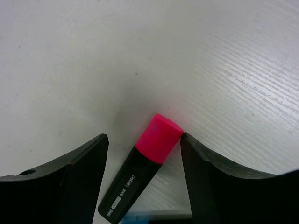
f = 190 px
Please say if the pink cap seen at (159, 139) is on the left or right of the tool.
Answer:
Looks like right.
